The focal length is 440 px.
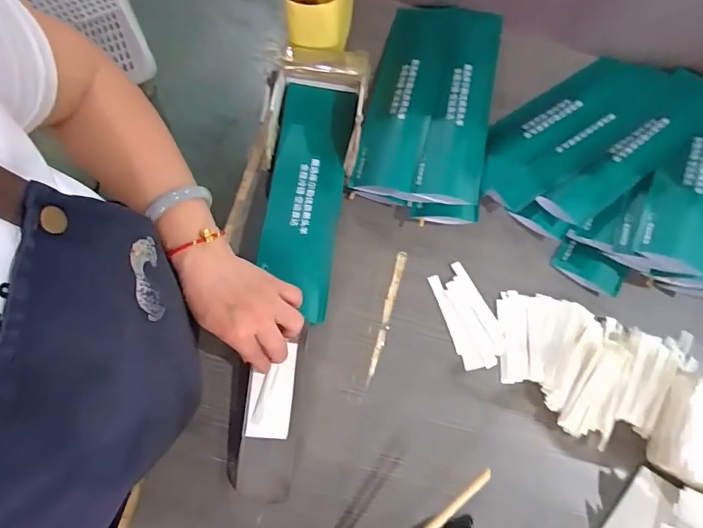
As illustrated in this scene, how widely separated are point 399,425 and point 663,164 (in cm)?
42.1

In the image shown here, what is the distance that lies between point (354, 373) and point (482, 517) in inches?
7.74

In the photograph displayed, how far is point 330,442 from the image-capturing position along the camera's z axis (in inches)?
18.33

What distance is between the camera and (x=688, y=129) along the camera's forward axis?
0.523 m

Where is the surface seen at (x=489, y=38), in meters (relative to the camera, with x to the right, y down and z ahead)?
(0.169, -0.276, 0.545)

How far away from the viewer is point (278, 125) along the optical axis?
0.524 m

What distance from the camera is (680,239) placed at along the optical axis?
46.8 cm

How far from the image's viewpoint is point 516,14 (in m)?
0.582

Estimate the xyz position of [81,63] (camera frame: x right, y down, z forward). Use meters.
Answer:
(-0.208, -0.154, 0.341)

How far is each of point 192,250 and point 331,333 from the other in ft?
0.592

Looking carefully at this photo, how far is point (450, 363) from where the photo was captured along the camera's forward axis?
1.615 feet

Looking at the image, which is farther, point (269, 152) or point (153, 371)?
point (269, 152)

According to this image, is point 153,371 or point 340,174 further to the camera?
point 340,174

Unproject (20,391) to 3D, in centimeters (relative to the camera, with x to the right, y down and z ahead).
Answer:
(-17.6, 6.8, 23.5)

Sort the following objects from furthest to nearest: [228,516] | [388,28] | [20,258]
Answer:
[388,28] → [228,516] → [20,258]

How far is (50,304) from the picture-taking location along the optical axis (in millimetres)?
245

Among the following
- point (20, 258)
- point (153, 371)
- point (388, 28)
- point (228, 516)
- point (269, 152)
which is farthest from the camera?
point (388, 28)

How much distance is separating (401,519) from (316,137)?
1.408 feet

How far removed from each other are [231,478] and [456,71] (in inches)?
20.74

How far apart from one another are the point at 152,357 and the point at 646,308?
0.526 m

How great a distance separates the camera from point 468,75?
0.542 metres

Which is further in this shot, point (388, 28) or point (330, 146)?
point (388, 28)

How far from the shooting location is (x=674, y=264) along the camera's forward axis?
46.0 cm
